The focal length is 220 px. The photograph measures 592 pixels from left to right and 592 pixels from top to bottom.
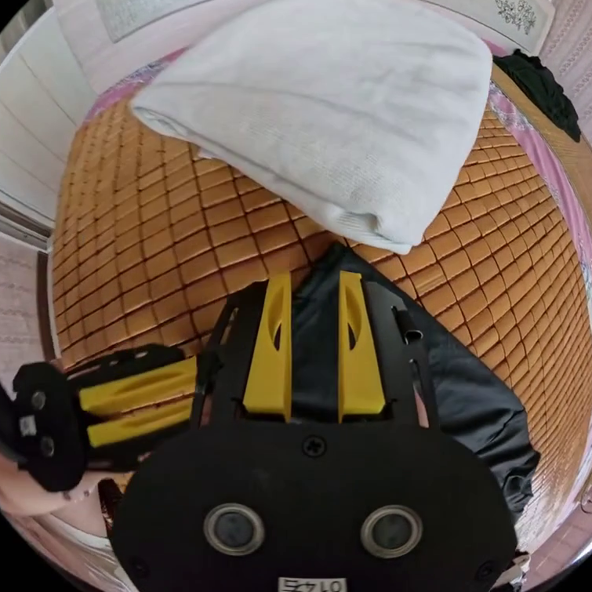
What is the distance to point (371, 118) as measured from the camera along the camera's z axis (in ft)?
0.441

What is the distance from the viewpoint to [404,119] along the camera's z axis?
134 mm

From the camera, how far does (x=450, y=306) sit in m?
0.208

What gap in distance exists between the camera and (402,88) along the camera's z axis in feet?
0.423

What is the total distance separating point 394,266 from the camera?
215 millimetres

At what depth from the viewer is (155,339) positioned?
213mm

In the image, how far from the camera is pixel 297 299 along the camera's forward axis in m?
0.204

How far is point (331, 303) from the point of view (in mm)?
206
